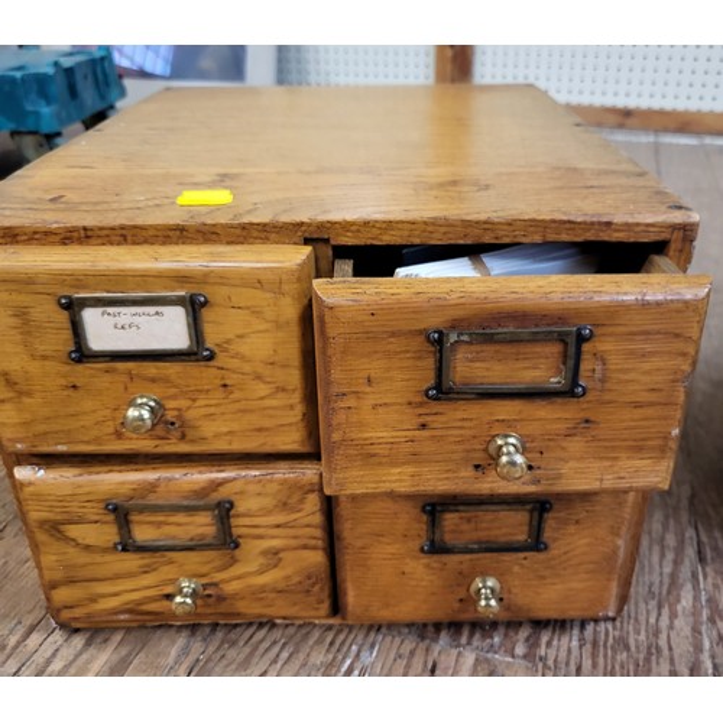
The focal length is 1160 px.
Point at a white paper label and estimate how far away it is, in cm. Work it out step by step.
Position in the image: (136, 328)
Endpoints: (83, 327), (187, 328)
Span in pixels = √((187 - 83)² + (328 - 327)²) = 104 px
Actual span ≈ 4.7 cm
Distance = focal length × actual span / span in pixels = 1160 × 4.7 / 104 = 52.4 cm
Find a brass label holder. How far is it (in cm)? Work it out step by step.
Position in the image: (512, 337)
Endpoints: (435, 368), (580, 357)
Span in pixels = √((580 - 435)² + (368 - 357)²) = 145 px
Actual span ≈ 6.3 cm
Distance = focal length × actual span / span in pixels = 1160 × 6.3 / 145 = 50.4 cm
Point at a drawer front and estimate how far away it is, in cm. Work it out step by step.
Position in the image: (505, 382)
Endpoints: (320, 394), (690, 370)
Span in pixels = √((690 - 320)² + (394 - 370)²) = 371 px
Actual span ≈ 16.2 cm
Distance = focal length × actual span / span in pixels = 1160 × 16.2 / 371 = 50.7 cm
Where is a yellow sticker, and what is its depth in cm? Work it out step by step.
Position in the image: (206, 197)
Endpoints: (177, 198), (232, 195)
Span in pixels = √((232 - 177)² + (198 - 195)²) = 55 px
Actual span ≈ 2.6 cm
Distance = focal length × actual span / span in pixels = 1160 × 2.6 / 55 = 54.8 cm
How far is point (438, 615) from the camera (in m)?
0.611
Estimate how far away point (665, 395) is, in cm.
50.8
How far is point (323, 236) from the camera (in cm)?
53.6
